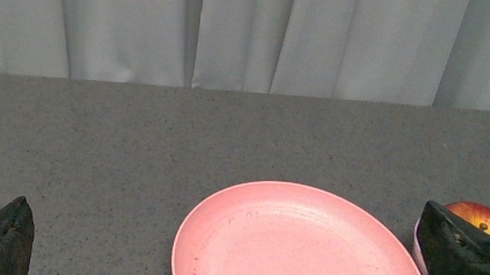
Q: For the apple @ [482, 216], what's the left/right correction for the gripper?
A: right 10.6 inches
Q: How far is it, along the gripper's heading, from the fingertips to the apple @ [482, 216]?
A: 9.7 inches
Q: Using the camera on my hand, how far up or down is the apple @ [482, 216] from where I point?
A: down 8.4 inches
